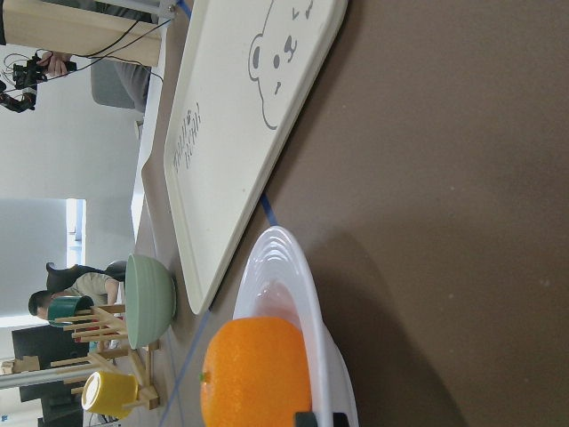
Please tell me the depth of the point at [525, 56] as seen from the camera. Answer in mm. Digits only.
136

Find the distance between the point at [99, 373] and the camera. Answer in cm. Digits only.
70.5

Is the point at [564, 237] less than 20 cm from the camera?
yes

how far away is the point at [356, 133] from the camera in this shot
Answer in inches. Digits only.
8.5

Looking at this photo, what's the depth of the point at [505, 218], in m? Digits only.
0.142

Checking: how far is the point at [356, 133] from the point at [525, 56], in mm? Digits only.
91

